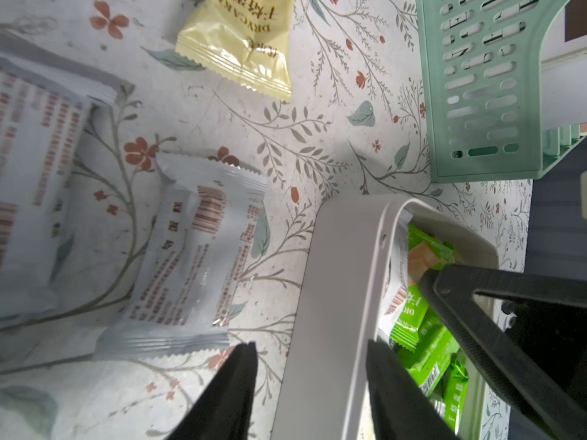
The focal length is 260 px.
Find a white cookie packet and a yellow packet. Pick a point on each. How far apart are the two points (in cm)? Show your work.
White cookie packet: pixel (174, 319), depth ≈ 10.6 cm
Yellow packet: pixel (232, 35), depth ≈ 11.7 cm
Difference across the image ≈ 11.8 cm
Depth difference = 11.7 - 10.6 = 1.1 cm
Distance = √(difference across the image² + depth difference²) = √(11.8² + 1.1²) = 11.9 cm
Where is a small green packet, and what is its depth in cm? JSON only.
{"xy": [455, 391], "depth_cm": 20.9}
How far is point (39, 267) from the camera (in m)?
0.08
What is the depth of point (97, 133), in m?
0.10
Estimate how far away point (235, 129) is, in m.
0.14
